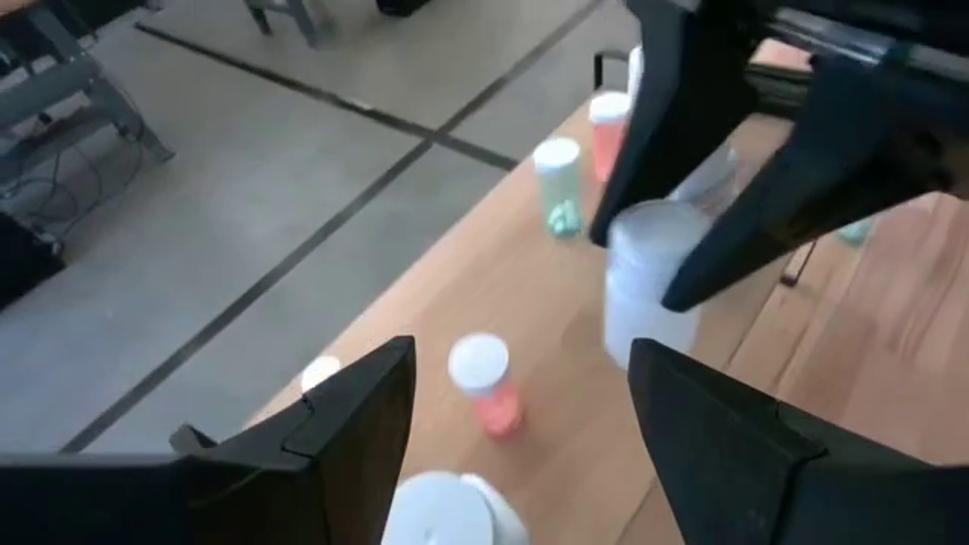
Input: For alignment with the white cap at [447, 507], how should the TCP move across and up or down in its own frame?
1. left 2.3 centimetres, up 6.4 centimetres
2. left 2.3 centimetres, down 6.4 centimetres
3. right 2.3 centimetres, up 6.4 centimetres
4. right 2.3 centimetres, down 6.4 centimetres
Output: 2. left 2.3 centimetres, down 6.4 centimetres
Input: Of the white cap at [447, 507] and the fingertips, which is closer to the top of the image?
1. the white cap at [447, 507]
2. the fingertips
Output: 2. the fingertips
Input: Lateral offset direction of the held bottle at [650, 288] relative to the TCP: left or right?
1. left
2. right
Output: 2. right
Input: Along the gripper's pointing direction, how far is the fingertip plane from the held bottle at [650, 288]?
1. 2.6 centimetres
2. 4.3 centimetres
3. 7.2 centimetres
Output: 2. 4.3 centimetres
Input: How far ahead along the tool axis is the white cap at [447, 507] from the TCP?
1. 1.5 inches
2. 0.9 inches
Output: 2. 0.9 inches
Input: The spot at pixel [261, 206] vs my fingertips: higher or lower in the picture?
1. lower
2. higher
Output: 2. higher
